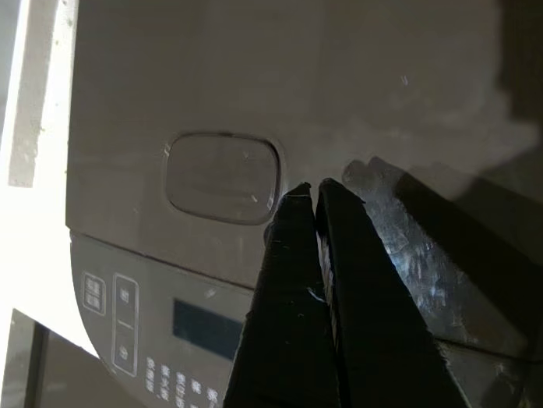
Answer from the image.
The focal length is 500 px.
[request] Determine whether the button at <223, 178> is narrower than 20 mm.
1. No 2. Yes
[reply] 1.
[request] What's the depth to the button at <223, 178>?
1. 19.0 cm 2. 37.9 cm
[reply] 1.
